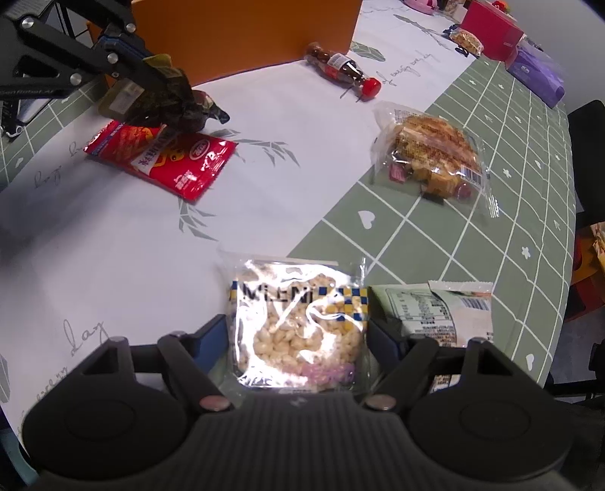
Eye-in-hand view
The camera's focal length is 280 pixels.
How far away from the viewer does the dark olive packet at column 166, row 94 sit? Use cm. 15.0 centimetres.
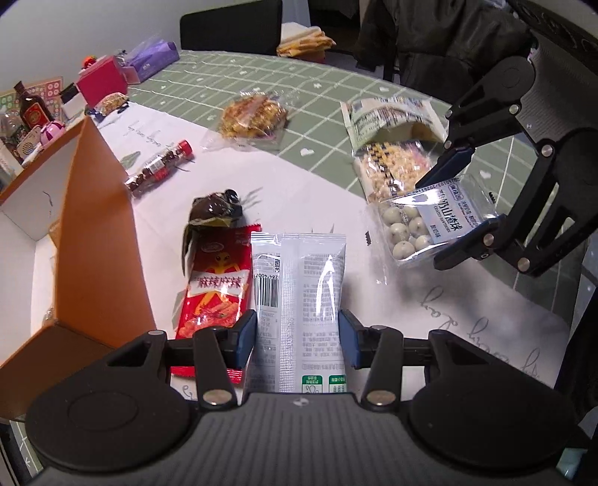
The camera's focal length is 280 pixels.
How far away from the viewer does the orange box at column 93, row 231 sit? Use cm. 17.9 centimetres.
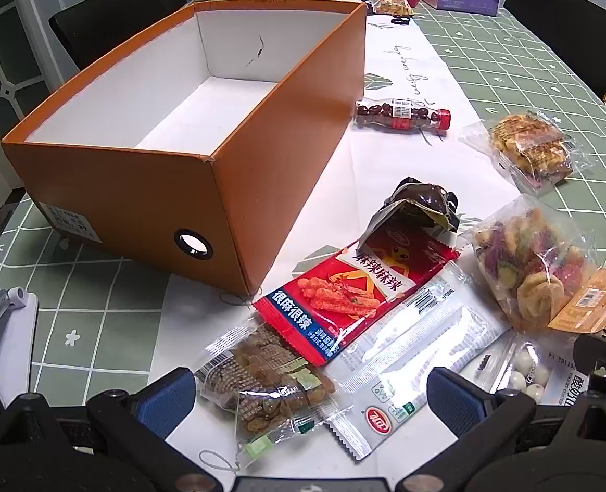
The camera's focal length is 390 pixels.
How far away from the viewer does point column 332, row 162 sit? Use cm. 35.1 centimetres.
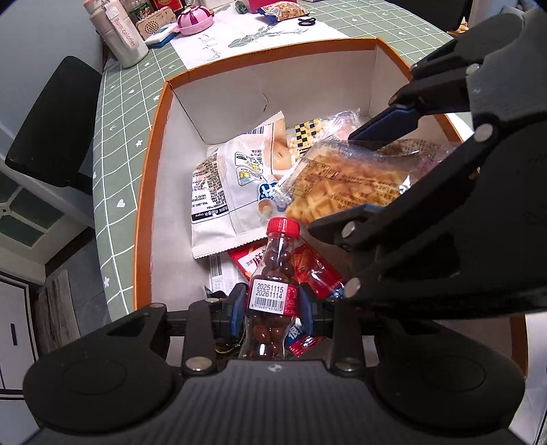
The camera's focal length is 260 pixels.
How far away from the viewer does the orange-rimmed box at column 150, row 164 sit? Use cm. 16.6 centimetres.
